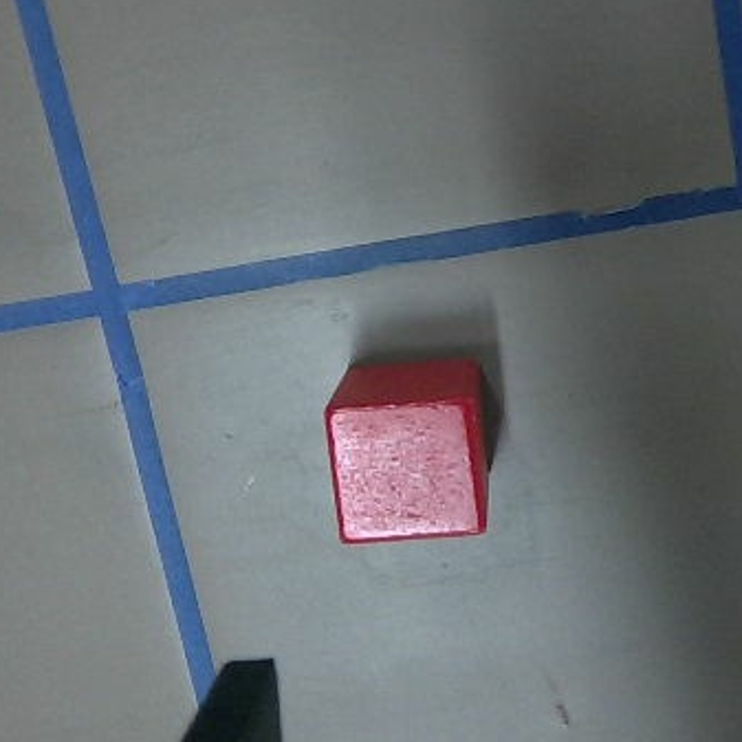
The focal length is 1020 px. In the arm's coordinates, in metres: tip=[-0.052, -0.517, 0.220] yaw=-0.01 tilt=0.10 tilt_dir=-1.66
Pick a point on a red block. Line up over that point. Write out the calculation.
Red block: pixel (406, 443)
Spot straight below the gripper: (542, 344)
Gap right in the picture: about -0.045 m
Gap up in the picture: about -0.020 m
Picture right, in the arm's axes = (cos(yaw), sin(yaw)) = (cos(-0.01), sin(-0.01)) = (1.000, -0.010)
Picture up, in the arm's axes = (-sin(yaw), cos(yaw)) = (0.010, 1.000)
Move = gap right * picture right + gap up * picture up = -0.045 * (1.000, -0.010) + (-0.020) * (0.010, 1.000) = (-0.045, -0.020) m
Goal = tip + move = (-0.052, -0.517) + (-0.045, -0.020) = (-0.097, -0.537) m
Length of the move = sqrt((-0.045)^2 + (-0.020)^2) = 0.049 m
Lined up before the move (within 0.02 m)? 0.049 >= 0.02, so no
